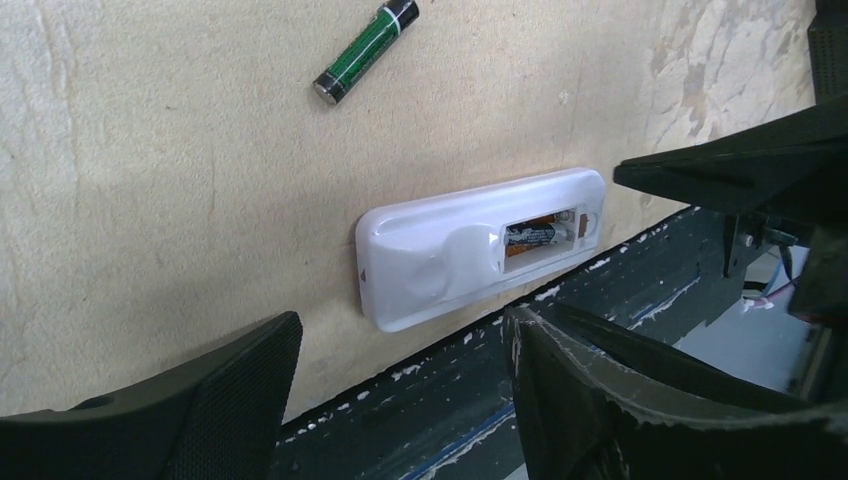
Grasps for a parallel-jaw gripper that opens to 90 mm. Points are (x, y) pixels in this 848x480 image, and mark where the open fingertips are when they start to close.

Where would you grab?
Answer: [[487, 156], [488, 305]]

